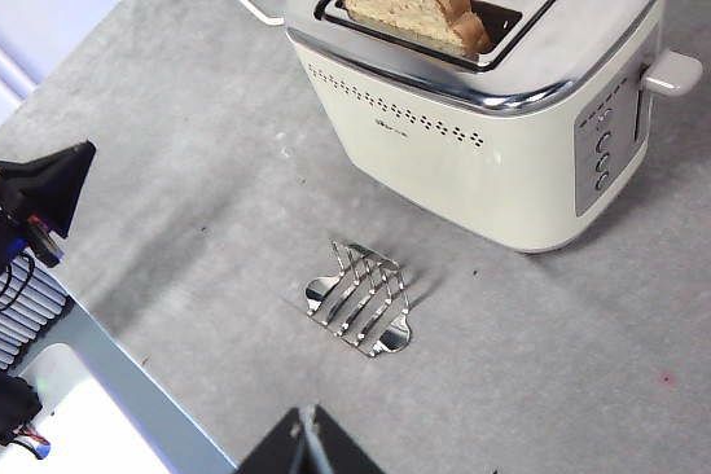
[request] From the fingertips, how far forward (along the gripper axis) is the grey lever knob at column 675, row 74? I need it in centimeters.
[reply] 26.9
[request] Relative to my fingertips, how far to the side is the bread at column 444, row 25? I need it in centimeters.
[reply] right by 8.2
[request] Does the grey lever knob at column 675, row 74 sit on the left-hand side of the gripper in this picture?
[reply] No
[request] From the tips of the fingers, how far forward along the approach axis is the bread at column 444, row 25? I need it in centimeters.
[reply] 28.5
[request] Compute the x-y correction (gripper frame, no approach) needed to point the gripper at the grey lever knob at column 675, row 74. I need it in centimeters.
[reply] right by 21.8, up by 7.6
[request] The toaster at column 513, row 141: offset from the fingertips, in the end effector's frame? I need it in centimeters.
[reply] right by 12.3, up by 3.8, forward by 25.9
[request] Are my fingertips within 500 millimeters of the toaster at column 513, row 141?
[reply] Yes
